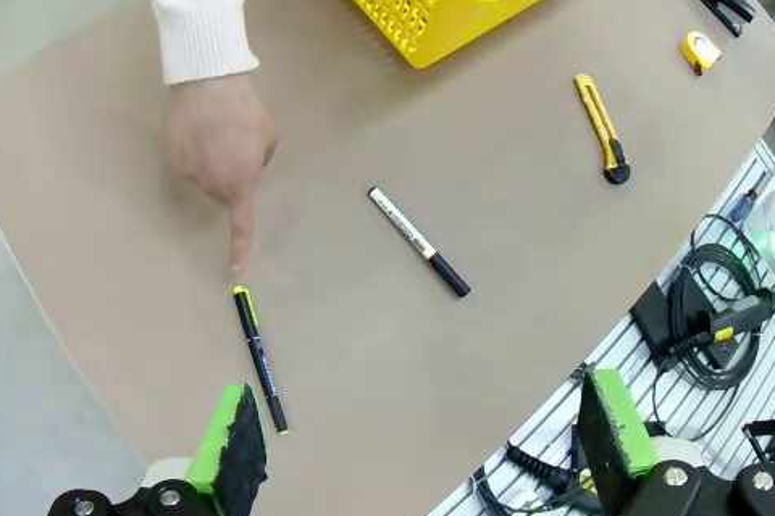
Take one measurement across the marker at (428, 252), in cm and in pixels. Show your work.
Physical span: about 13.5 cm
Edges: (372, 189), (466, 294)
Span in the image = sqrt((466 - 372)^2 + (294 - 189)^2) = 141 px
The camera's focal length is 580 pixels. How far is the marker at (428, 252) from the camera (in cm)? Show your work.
Depth = focal length * physical span / span in the image = 580 * 13.5 / 141 = 55.5 cm
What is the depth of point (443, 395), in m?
0.523
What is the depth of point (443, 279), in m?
0.560
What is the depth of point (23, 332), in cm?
116.6
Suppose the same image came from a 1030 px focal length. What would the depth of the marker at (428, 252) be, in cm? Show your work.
Depth = focal length * physical span / span in the image = 1030 * 13.5 / 141 = 98.6 cm
